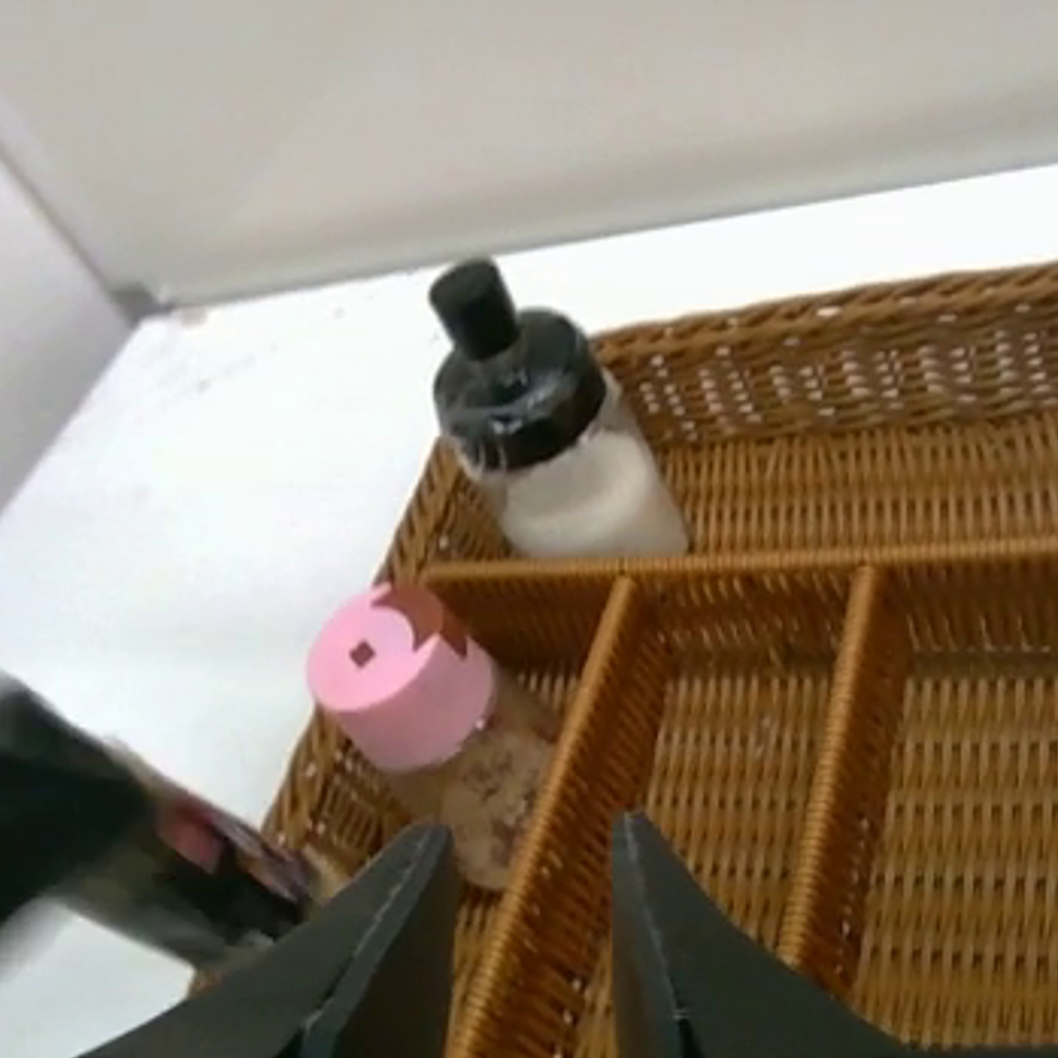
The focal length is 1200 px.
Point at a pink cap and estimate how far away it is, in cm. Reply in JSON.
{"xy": [398, 671], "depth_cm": 34.0}
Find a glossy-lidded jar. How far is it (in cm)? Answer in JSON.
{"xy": [459, 738], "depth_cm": 35.6}
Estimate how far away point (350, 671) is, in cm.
35.0
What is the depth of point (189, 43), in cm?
68.2
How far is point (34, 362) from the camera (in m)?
0.85
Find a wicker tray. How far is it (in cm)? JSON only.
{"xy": [932, 716], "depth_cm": 38.6}
